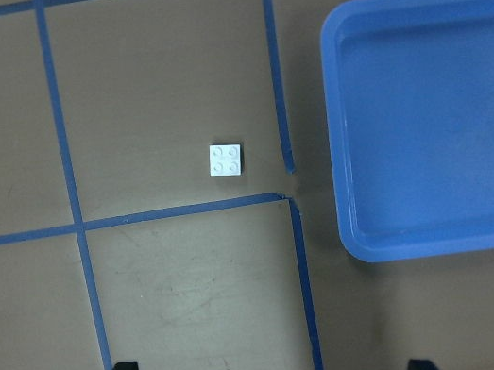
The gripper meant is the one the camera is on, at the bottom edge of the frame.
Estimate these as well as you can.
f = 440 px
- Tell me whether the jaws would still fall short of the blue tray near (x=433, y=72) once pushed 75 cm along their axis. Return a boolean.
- False
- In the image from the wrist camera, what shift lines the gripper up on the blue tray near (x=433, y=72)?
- 18.7 cm right, then 16.8 cm up
